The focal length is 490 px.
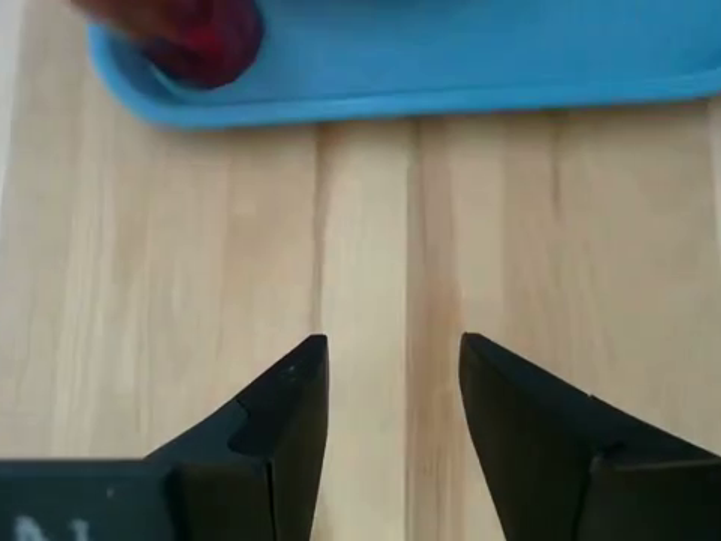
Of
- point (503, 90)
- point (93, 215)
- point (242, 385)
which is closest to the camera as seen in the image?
point (503, 90)

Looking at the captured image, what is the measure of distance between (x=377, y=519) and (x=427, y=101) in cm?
19.8

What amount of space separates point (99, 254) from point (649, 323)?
0.283 meters

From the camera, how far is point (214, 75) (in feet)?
0.830

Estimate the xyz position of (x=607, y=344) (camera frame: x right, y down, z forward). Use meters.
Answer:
(0.114, 0.034, 0.226)

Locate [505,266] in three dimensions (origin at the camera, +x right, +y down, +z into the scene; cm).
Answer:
(7.0, -0.2, 23.7)

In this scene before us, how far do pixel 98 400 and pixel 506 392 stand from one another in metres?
0.244

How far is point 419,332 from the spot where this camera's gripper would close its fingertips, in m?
0.130

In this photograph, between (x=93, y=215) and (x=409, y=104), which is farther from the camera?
(x=93, y=215)

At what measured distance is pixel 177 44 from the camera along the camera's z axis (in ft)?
0.716

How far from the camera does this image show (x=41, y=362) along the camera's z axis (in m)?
0.262

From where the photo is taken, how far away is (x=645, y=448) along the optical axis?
5.8 cm

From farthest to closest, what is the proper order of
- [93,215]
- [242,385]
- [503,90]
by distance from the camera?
[93,215] > [242,385] > [503,90]

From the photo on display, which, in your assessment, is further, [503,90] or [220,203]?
[220,203]

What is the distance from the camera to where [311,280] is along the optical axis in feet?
0.815

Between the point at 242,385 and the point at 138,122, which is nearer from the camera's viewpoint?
the point at 242,385

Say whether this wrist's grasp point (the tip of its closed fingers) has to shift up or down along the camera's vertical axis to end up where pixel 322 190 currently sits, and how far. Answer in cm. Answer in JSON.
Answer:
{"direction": "up", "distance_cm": 6.2}

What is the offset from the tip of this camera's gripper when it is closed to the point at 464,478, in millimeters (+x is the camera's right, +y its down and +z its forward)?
(40, 77, 116)

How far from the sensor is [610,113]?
0.786ft

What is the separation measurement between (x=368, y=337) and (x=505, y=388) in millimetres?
162

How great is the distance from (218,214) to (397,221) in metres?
0.096

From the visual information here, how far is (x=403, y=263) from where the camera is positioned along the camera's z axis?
0.244 metres

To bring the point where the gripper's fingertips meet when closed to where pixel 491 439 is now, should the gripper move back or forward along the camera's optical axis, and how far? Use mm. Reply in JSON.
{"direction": "back", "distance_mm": 22}

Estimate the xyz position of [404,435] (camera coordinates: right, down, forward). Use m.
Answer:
(0.021, 0.079, 0.232)

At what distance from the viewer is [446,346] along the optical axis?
0.772 ft

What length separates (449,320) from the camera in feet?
0.777

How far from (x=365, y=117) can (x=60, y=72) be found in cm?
19.3
